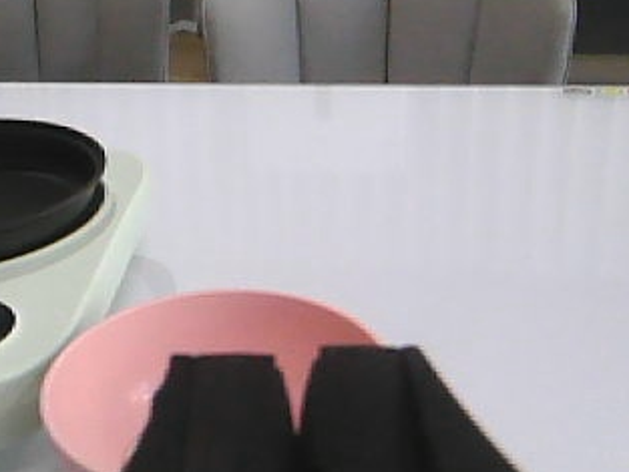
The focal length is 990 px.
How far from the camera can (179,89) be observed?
2.924 ft

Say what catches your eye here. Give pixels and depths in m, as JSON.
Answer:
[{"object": "pink bowl", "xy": [109, 384], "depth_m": 0.395}]

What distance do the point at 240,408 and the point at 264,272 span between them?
0.472 meters

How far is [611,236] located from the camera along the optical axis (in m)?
0.622

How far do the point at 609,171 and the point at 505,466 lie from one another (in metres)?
0.656

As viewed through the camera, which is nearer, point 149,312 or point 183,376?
point 183,376

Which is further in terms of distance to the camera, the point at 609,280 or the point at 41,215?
the point at 609,280

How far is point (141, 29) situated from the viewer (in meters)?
1.705

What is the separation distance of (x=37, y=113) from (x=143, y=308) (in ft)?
1.531

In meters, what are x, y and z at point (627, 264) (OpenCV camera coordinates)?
(0.181, 0.016, 0.586)

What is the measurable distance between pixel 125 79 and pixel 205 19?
1.784ft

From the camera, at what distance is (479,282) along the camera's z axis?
56.5 centimetres

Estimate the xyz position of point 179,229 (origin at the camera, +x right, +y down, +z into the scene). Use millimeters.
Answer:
(-85, -4, 622)

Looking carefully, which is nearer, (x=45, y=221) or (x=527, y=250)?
(x=45, y=221)

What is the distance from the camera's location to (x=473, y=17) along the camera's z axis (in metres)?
1.282

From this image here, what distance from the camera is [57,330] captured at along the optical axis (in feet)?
1.321

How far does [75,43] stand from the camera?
1.772m

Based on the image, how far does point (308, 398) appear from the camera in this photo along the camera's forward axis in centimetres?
10.6
